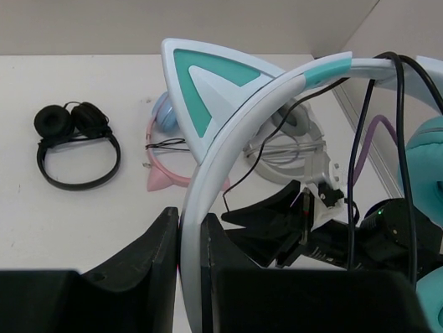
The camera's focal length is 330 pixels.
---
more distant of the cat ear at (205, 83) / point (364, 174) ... point (364, 174)
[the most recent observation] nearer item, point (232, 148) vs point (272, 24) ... point (232, 148)
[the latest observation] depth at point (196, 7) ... 29.1 in
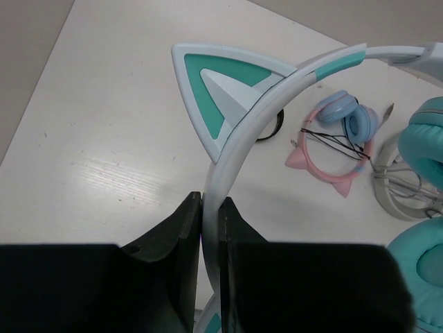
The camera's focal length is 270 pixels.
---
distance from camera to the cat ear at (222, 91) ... 4.2 in
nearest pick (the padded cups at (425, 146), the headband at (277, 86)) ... the headband
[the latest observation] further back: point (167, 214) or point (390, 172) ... point (390, 172)
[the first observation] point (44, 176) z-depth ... 22.2 in
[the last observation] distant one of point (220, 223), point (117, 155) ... point (117, 155)
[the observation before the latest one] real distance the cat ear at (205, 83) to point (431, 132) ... 4.4 in
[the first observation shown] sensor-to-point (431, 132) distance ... 6.3 in
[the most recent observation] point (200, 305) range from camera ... 20.8 in
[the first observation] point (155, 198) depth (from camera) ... 24.7 in
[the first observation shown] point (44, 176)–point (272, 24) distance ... 25.5 in
